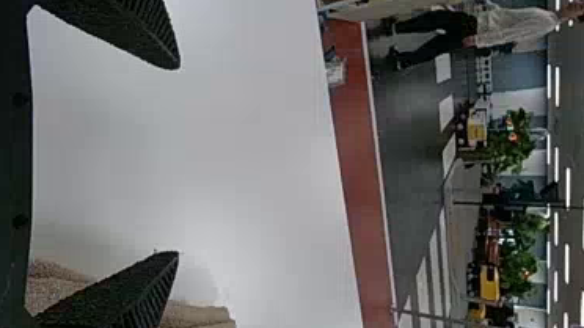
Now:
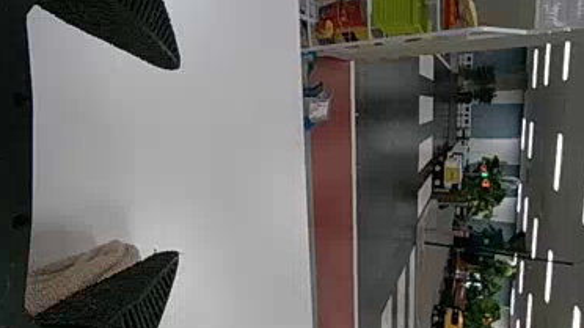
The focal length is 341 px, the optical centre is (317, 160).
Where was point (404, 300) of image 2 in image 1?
[437, 261]
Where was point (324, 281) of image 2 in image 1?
[356, 247]
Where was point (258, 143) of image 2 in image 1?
[281, 88]
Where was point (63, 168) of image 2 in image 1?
[100, 106]
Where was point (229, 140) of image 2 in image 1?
[254, 84]
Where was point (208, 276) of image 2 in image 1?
[249, 219]
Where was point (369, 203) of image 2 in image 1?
[394, 167]
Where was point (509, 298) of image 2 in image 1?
[545, 251]
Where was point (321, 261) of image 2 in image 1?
[351, 228]
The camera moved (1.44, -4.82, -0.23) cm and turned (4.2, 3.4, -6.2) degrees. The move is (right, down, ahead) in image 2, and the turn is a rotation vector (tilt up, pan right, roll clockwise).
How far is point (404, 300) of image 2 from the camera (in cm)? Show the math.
Match in image 1: (437, 261)
Lens distortion: small
Without the rotation = (437, 261) rotated by (-4.2, -3.4, 6.2) degrees = (405, 298)
Disparity in y = 298 − 300 = -2 px, too small to triangulate
Depth ≈ 571.5 cm
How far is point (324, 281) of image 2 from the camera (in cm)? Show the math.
Match in image 1: (356, 247)
Lens distortion: small
Without the rotation = (356, 247) rotated by (-4.2, -3.4, 6.2) degrees = (325, 276)
Disparity in y = 276 − 281 = -5 px, too small to triangulate
Depth ≈ 313.2 cm
